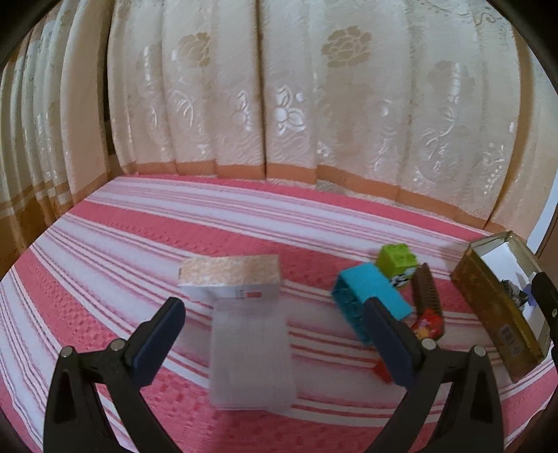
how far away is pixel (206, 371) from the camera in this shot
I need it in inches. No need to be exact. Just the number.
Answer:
5
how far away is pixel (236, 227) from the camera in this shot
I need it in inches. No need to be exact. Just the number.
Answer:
10
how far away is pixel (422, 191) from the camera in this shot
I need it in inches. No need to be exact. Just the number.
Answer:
13
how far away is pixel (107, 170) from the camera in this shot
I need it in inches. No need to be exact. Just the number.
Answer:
16
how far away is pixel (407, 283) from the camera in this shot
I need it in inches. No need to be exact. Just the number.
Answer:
7
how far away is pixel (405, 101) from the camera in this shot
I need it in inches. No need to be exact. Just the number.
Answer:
9
